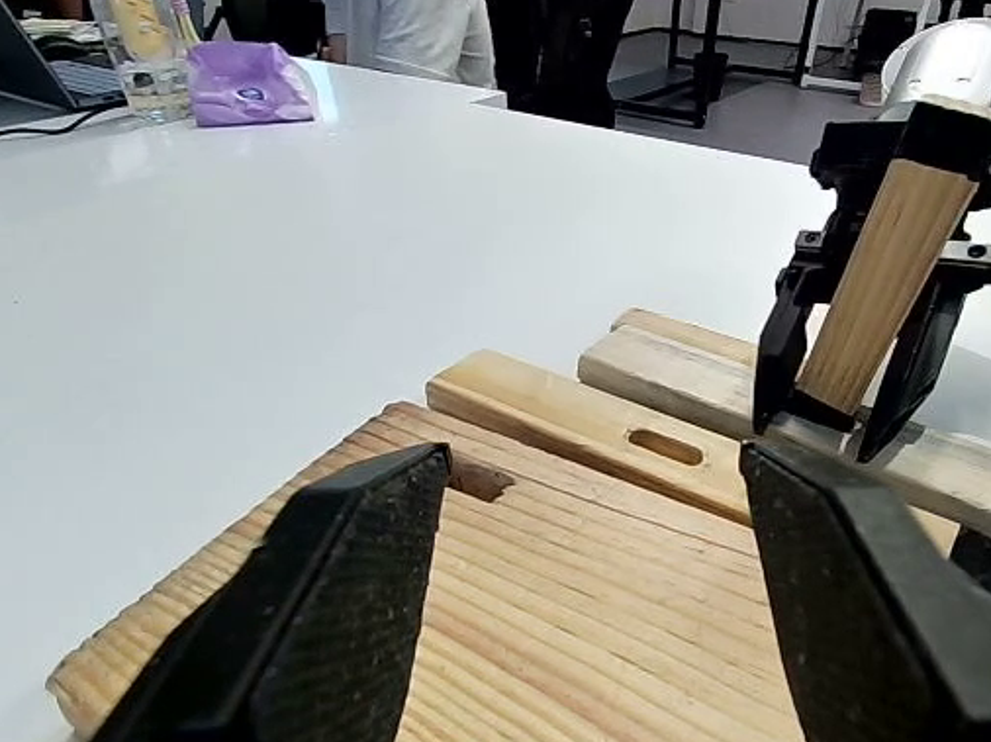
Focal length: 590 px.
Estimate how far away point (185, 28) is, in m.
0.636
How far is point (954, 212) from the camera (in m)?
0.199
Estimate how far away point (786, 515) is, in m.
0.081
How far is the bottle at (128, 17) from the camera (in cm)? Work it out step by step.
Real size ~ 7.5 cm
Edge pixels: (100, 27), (170, 3)
Size in pixels = sqrt((170 - 100)**2 + (27 - 3)**2) = 74 px
Depth = focal length * real size / size in pixels = 590 * 7.5 / 74 = 59.8 cm
